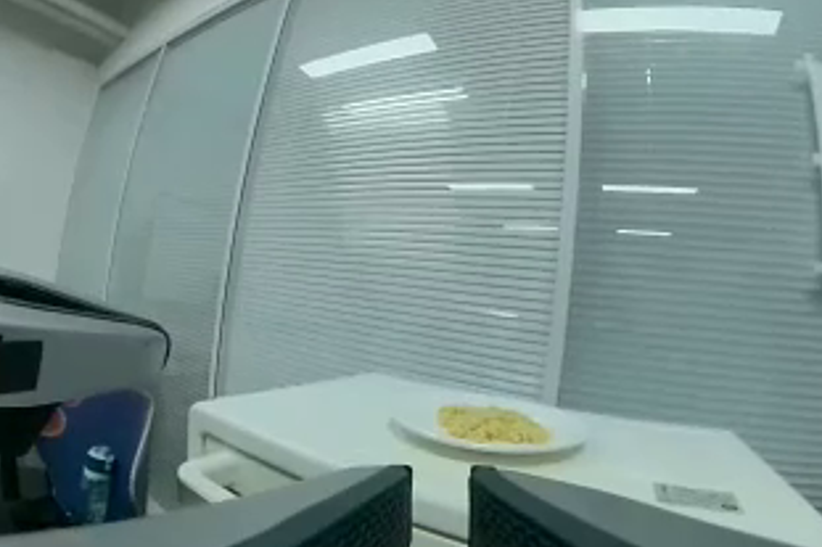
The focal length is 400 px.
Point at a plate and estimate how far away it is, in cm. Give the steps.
Pixel: (566, 424)
Edges: (394, 418), (584, 432)
Span in pixels = sqrt((584 - 394)^2 + (432 - 418)^2) = 191 px
Real span ≈ 14.1 cm
Depth = focal length * real span / span in pixels = 400 * 14.1 / 191 = 29.5 cm
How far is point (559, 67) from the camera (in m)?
0.842
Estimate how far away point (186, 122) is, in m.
1.525
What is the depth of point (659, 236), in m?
0.722
